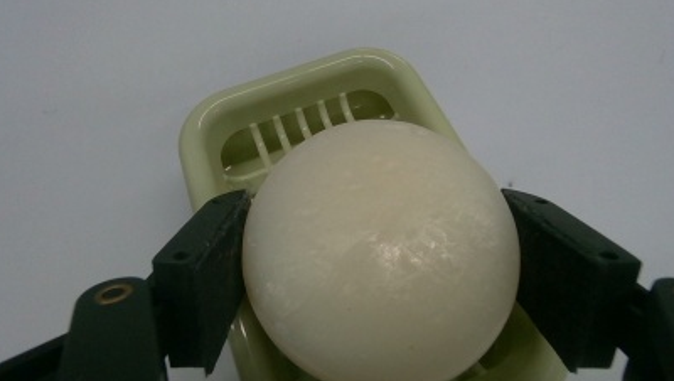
(1) Distance from camera to the round cream-white soap bar at pixel x=381, y=257: does it exceed 10 centimetres?
Solution: No
(2) For this image, determine the depth of the surface at x=214, y=267. (in cm)
Solution: 7.1
(3) How far from the camera would you say the surface at x=336, y=162 is? (in cm)
Solution: 8.1
(4) Am I right that the pale green slotted soap dish at pixel x=231, y=134 is closer to the camera than the surface at x=329, y=289, or not?
Solution: No
(5) From the camera's point of view, is the surface at x=106, y=37 more than 7 centimetres away?
Solution: Yes
